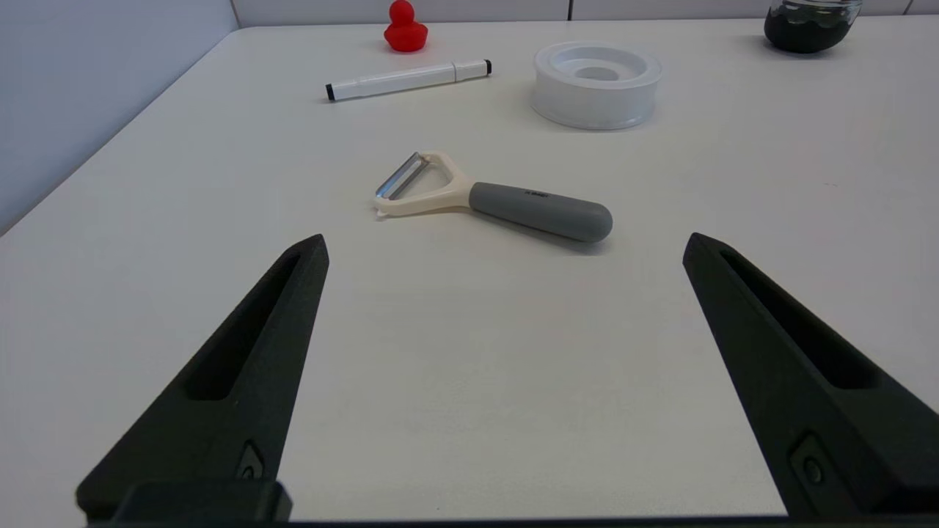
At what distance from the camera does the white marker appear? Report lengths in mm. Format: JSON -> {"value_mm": 445}
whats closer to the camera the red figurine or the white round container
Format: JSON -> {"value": "white round container"}
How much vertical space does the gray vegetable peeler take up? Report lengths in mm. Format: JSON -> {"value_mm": 20}
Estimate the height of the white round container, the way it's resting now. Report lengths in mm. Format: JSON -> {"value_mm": 36}
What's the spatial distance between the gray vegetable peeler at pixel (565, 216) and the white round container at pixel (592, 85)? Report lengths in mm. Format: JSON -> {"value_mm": 143}
